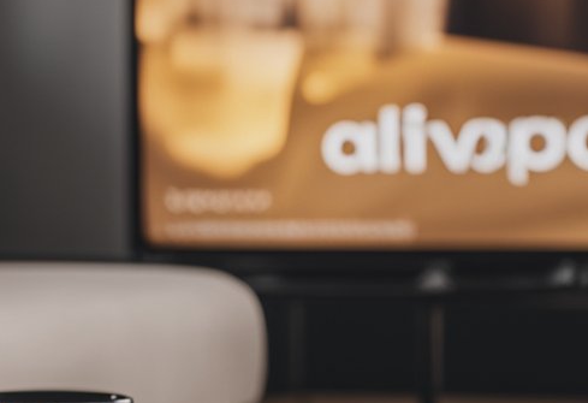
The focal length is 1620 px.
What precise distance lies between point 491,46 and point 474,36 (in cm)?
4

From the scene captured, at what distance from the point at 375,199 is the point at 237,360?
0.84 metres

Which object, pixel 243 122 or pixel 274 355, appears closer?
pixel 243 122

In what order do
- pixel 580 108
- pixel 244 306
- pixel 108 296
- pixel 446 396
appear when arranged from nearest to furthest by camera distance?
pixel 108 296, pixel 244 306, pixel 580 108, pixel 446 396

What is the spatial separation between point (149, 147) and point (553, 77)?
94 centimetres

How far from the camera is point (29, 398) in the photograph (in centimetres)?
91

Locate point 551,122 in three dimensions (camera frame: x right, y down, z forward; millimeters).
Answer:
(564, -174, 3646)

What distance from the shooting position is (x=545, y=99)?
3.64 meters

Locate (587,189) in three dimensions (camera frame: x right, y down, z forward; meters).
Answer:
(0.63, -0.02, 3.60)

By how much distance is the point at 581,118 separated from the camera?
11.9 feet

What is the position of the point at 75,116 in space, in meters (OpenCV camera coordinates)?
(-0.72, -0.28, 5.27)

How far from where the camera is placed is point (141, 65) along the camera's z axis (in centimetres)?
381

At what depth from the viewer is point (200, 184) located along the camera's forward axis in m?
3.80

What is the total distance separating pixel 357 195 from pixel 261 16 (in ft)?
1.54

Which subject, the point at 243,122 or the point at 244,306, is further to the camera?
the point at 243,122

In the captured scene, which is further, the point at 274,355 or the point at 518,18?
the point at 274,355

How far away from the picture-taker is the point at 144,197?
3845mm

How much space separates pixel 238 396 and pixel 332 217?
847mm

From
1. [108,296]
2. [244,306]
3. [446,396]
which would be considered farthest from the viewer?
[446,396]

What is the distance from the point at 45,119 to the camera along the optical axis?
529 cm

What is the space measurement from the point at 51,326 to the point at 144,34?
60.9 inches

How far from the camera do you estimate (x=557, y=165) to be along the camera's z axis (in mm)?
3624

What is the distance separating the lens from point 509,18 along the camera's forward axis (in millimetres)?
3660
